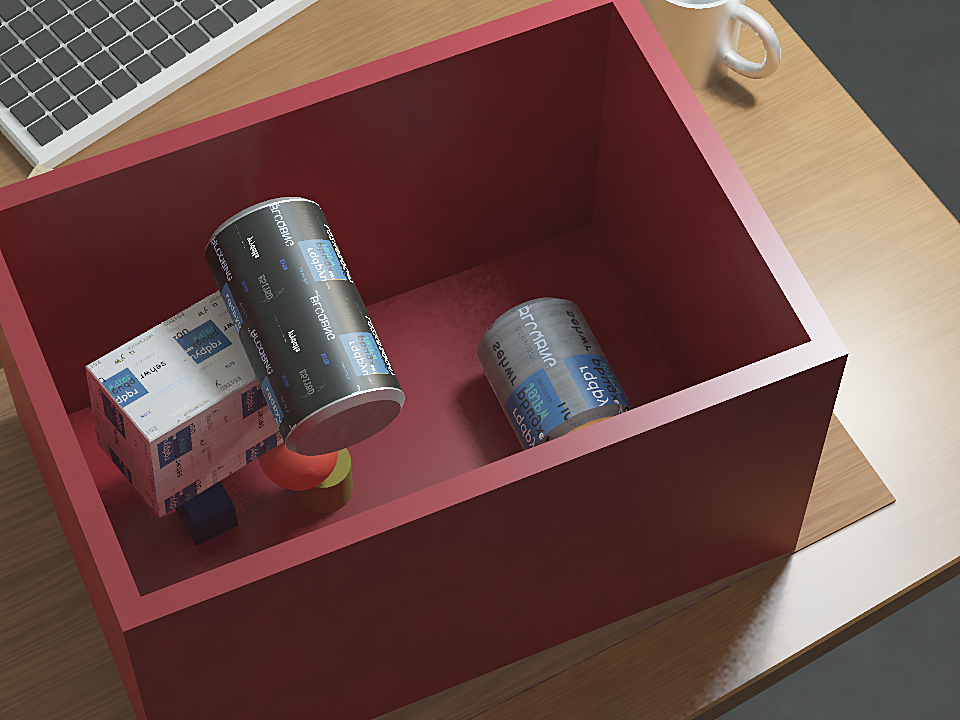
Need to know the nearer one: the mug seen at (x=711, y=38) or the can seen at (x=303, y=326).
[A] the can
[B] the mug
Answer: A
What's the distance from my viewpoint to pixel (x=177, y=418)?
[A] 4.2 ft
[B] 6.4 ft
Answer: A
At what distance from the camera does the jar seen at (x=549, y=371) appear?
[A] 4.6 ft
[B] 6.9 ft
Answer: A
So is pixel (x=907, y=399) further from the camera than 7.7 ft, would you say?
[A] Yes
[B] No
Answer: B
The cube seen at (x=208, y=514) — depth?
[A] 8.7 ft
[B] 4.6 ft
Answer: B
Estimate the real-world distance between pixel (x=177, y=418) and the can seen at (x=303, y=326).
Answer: 0.3 ft.
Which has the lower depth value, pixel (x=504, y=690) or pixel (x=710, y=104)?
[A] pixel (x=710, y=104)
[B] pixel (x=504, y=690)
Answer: B
